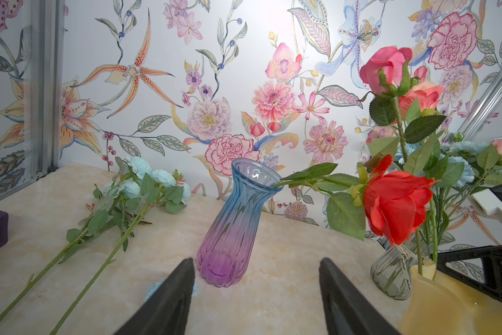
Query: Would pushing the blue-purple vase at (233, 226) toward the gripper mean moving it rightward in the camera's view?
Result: yes
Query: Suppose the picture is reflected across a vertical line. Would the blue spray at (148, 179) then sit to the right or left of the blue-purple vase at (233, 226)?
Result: right
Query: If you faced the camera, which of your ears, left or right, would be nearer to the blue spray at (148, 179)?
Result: right
